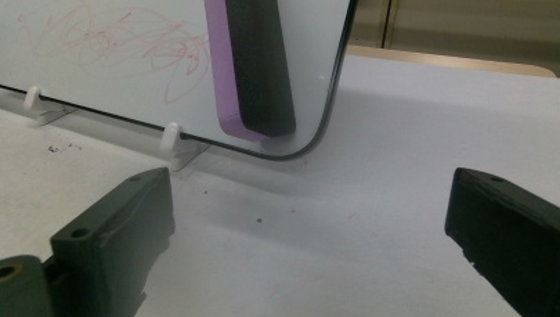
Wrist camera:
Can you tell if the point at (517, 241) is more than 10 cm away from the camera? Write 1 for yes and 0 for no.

0

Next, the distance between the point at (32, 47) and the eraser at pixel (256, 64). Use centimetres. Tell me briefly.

My estimate is 26.9 cm.

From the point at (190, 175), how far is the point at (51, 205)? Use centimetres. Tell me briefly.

roughly 9.3 cm

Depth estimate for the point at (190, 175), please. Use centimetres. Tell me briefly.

About 22.3 cm.

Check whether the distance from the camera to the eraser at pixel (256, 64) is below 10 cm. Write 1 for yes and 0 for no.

0

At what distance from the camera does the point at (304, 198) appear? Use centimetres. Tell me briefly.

I'd say 20.1 cm.

